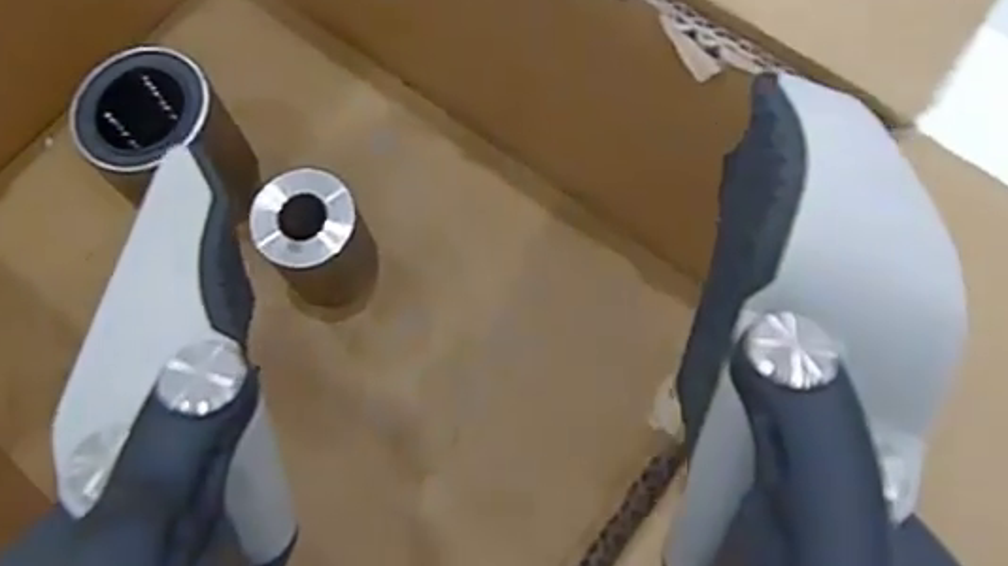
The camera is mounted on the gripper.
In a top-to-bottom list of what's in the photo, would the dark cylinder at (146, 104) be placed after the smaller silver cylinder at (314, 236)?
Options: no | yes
no
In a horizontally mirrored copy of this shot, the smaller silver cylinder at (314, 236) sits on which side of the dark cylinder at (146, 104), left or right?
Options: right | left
left
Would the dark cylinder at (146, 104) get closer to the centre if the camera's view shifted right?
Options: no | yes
no
